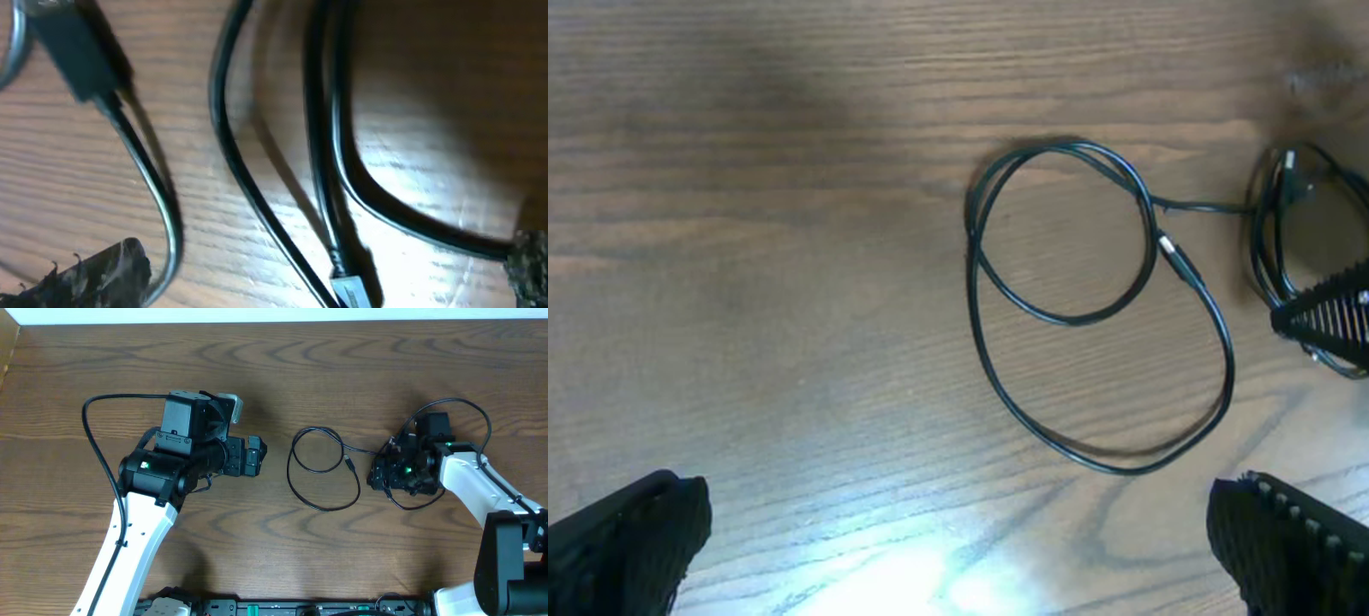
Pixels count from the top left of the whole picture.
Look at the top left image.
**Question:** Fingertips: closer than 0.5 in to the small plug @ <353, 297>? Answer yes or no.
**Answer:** no

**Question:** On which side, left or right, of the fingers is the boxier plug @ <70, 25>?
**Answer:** left

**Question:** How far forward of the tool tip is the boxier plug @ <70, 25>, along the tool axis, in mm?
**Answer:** 40

